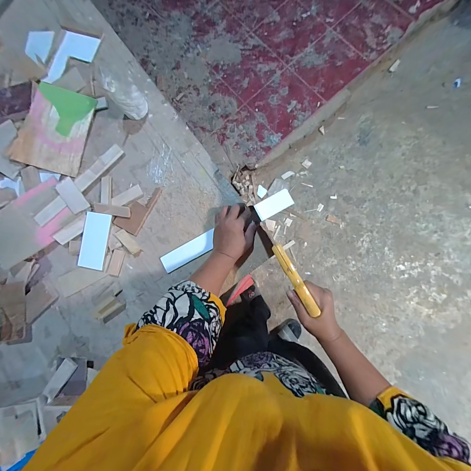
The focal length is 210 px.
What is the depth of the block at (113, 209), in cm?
53.2
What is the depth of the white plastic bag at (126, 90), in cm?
53.5
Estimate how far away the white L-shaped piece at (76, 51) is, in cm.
59.8
